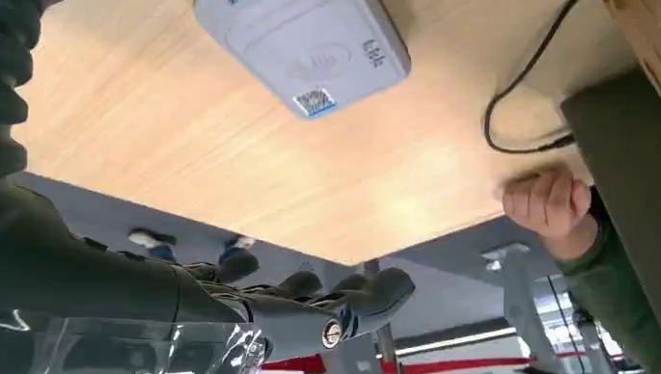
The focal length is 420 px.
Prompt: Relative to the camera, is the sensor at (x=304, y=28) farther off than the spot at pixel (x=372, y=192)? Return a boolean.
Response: False

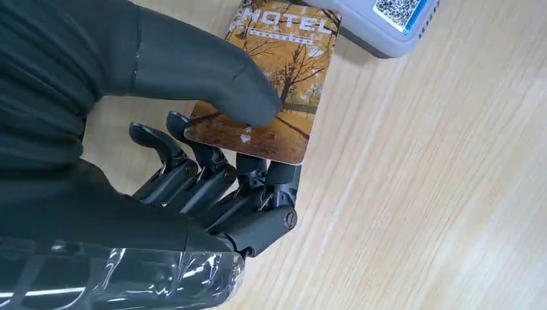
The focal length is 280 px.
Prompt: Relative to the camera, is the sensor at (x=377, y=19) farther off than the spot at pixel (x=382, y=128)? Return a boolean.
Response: False

